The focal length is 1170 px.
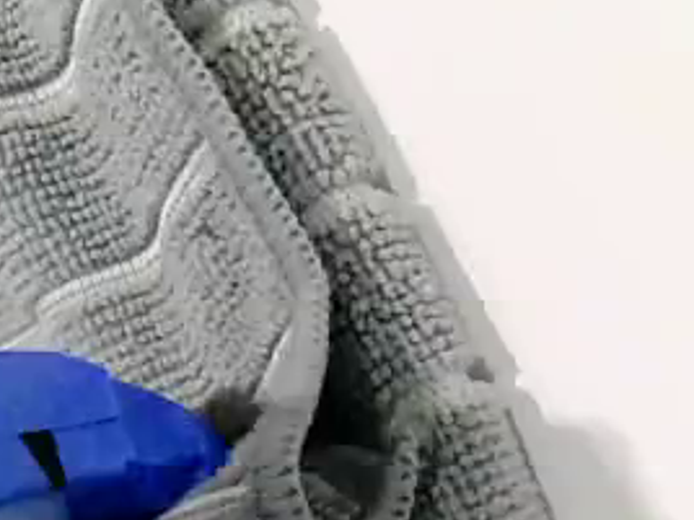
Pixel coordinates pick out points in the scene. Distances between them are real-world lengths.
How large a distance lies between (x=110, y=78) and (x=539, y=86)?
0.181 feet

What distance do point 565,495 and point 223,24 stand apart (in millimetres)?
74

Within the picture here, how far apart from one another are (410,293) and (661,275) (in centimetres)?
3.0

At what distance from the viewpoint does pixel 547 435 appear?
0.489ft

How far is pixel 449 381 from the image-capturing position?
13.6 centimetres

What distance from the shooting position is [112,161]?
15.5cm

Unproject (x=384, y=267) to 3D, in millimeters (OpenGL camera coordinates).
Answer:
(5, -1, -140)

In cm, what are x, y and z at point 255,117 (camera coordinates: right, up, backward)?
(-1.1, 1.8, -14.9)

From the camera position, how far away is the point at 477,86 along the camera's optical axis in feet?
0.490

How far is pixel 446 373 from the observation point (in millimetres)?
137

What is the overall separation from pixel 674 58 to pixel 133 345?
2.91 inches

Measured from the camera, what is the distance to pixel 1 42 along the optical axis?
0.530 ft

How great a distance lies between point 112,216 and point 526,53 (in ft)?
0.185

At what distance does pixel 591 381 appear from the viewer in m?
0.145

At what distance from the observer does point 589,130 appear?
141 mm

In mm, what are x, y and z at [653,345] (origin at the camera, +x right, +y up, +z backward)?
(37, -10, -140)

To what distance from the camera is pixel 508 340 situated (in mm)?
151
